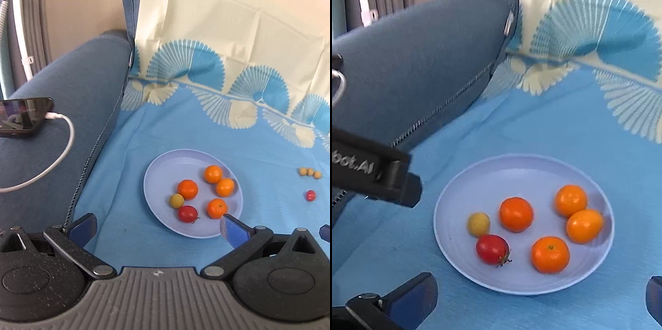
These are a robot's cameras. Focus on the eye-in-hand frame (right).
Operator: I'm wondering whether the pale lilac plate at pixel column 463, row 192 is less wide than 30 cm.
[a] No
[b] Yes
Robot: b
